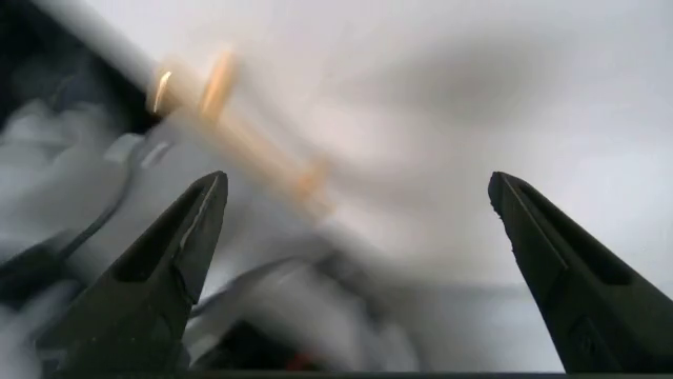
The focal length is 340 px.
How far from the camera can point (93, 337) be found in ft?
0.199

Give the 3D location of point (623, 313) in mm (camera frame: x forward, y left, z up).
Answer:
(67, -56, -24)

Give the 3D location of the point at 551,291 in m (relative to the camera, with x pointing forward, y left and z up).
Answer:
(0.088, -0.056, -0.027)

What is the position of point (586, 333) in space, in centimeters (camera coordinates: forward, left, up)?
(7.6, -5.5, -3.2)

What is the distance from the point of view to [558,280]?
85 millimetres

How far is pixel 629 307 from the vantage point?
68mm

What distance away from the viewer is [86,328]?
63mm

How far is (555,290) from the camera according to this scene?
0.086 meters

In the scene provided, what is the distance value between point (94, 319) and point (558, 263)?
0.338ft

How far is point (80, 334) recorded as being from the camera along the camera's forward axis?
0.202ft

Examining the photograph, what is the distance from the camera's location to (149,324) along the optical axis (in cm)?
7.2

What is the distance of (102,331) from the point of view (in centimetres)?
6.2

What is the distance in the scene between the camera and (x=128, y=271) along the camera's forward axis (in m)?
0.077
